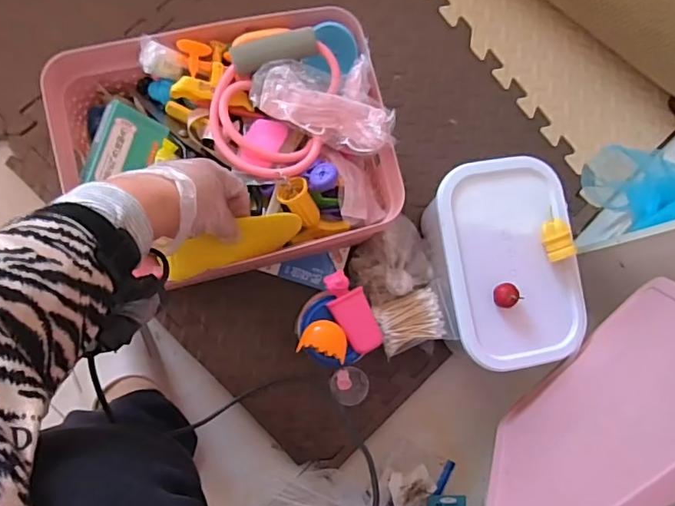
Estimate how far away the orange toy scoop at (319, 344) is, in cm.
56.5
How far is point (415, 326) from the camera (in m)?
0.611
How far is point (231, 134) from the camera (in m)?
0.550
